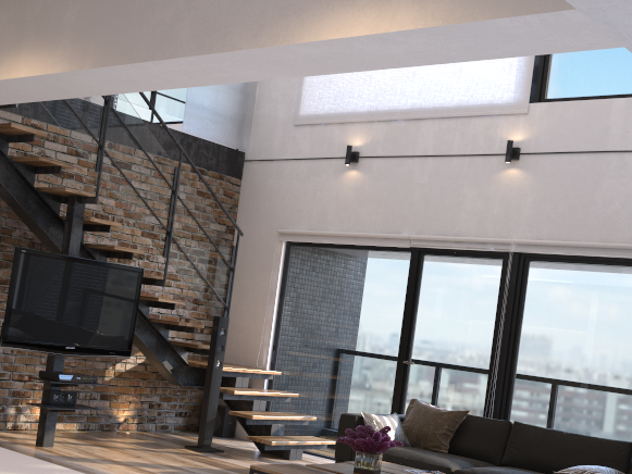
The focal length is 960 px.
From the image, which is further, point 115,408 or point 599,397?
point 115,408

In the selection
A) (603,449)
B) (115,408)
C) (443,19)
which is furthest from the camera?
(115,408)

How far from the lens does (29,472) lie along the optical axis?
8.36 feet

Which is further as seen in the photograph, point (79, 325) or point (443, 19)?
point (79, 325)

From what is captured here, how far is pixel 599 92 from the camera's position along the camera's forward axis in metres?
7.83

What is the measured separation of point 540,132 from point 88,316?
156 inches

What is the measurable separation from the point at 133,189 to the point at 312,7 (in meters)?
4.60

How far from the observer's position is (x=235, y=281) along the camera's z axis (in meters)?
10.1

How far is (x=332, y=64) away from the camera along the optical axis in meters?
3.84

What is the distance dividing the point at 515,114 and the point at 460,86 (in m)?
0.63

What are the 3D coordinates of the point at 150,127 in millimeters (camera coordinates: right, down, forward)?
(-1563, -1026, 9291)

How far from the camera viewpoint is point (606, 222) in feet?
24.7

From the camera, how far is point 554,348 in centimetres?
772

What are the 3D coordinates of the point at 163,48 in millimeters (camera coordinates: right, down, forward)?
(-634, -783, 4125)

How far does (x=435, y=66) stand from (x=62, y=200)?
11.4 feet

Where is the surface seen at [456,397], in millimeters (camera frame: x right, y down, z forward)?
(1213, 1384, 8227)

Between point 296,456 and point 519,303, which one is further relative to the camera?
point 296,456

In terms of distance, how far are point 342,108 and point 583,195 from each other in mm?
2738

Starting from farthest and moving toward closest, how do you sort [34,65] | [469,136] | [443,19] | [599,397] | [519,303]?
[469,136] > [519,303] > [599,397] > [34,65] > [443,19]

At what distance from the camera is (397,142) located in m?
8.98

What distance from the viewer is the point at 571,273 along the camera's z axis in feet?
25.4

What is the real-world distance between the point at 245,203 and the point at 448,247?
2.59 meters

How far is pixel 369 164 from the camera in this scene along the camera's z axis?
9156 mm
